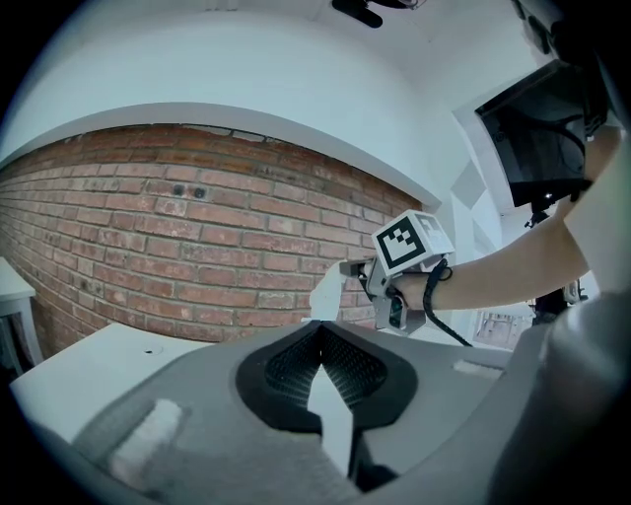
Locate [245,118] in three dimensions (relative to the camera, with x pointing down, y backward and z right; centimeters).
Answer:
(-37.6, -31.8, -20.1)

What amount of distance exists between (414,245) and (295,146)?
530 mm

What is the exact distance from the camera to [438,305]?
14.0 centimetres

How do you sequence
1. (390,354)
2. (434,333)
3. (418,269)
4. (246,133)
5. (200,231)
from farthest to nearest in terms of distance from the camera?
(434,333)
(246,133)
(200,231)
(418,269)
(390,354)

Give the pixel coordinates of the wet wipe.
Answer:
(326, 294)

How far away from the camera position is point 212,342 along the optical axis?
1.115 ft

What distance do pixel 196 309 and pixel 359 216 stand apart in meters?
0.63

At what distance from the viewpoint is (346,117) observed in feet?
1.33

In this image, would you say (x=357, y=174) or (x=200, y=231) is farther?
(x=357, y=174)

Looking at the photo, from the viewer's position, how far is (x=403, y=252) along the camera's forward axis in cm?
15.9

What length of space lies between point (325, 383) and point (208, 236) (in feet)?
1.54

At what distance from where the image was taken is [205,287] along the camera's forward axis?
1.150 ft

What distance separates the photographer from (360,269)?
0.775 feet

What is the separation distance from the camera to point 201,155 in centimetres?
35.2

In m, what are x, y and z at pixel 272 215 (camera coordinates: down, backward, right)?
(-0.107, -0.439, -0.134)

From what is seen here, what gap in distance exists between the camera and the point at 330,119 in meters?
0.38

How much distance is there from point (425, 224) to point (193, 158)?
60.6cm

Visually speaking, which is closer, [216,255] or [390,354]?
[390,354]
